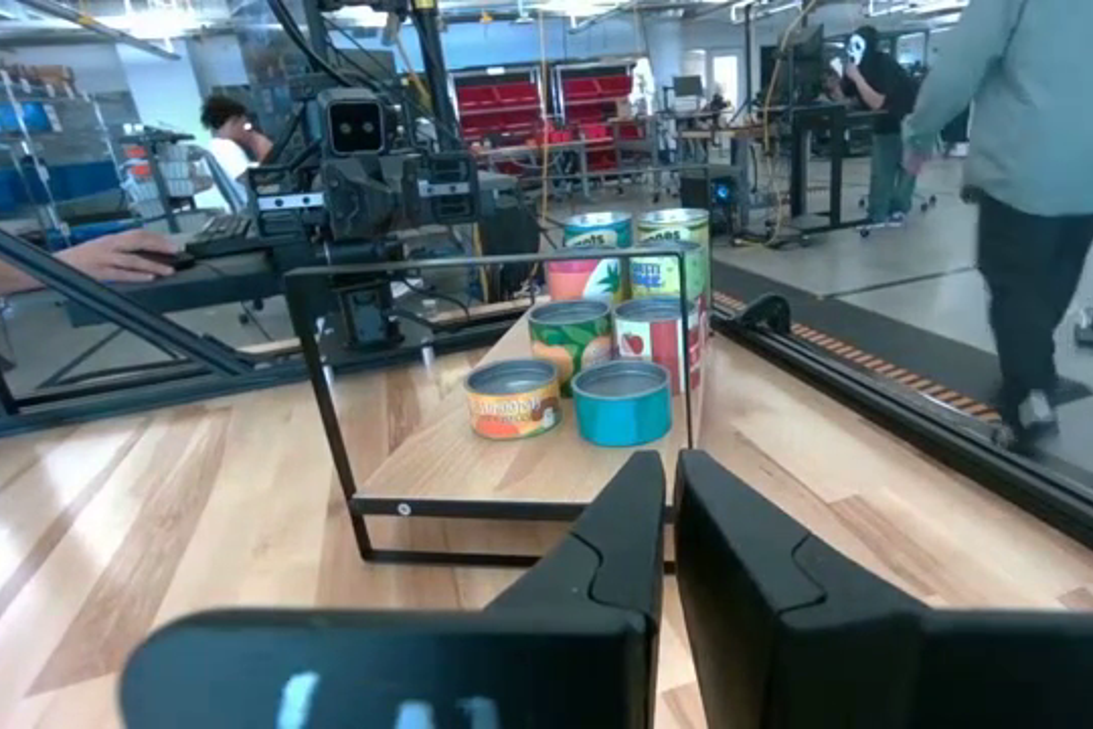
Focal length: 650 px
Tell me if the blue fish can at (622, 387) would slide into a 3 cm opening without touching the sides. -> no
